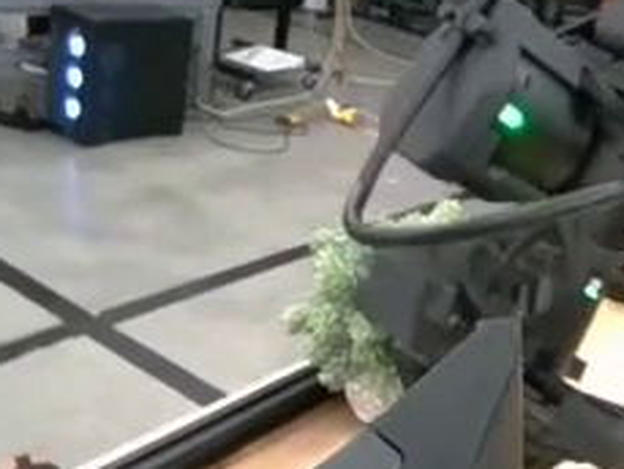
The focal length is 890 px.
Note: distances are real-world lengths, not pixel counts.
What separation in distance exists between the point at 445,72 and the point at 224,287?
2.421 meters

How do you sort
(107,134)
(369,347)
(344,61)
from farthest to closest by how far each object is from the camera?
(344,61), (107,134), (369,347)

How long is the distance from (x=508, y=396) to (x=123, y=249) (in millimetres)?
2922

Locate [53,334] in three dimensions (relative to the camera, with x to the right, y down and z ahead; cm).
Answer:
(-62.4, 24.6, 242.5)

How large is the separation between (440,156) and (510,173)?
0.105 feet

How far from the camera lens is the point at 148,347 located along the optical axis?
2396 mm

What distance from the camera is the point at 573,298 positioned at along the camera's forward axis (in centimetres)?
37.2

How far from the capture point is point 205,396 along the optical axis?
2.188 meters

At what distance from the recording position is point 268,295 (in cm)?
271.9

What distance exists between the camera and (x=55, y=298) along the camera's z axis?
259.8 centimetres

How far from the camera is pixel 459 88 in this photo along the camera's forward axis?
0.344 m

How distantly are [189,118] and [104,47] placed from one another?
683 mm

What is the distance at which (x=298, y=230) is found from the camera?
10.583ft

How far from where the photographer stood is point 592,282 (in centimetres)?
37.6

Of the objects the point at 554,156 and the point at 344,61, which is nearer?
the point at 554,156

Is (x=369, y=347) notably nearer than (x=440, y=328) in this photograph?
No

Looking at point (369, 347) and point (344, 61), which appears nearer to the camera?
point (369, 347)

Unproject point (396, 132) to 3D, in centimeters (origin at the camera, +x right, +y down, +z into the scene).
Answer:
(3.5, -4.2, 36.4)

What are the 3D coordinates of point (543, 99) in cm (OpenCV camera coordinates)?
(9.3, -5.5, 34.6)

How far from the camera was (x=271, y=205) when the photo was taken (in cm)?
342.3

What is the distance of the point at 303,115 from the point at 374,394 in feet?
13.477

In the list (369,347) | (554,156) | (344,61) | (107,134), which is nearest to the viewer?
(554,156)

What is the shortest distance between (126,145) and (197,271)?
122.2 centimetres
